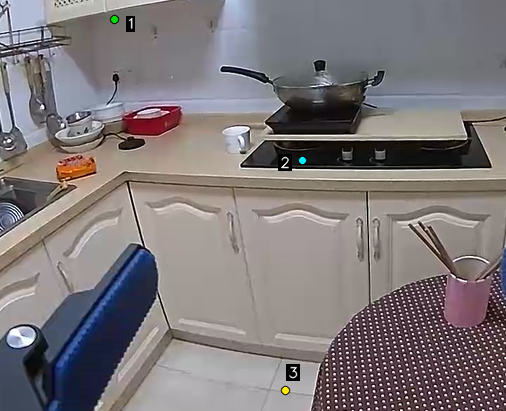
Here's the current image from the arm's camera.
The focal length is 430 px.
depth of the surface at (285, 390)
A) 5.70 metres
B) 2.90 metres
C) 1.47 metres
C

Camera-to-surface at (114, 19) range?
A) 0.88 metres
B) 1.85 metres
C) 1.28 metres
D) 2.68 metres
B

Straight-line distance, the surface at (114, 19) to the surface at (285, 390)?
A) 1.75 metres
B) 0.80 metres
A

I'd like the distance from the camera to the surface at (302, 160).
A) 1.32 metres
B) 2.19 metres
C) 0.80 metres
A

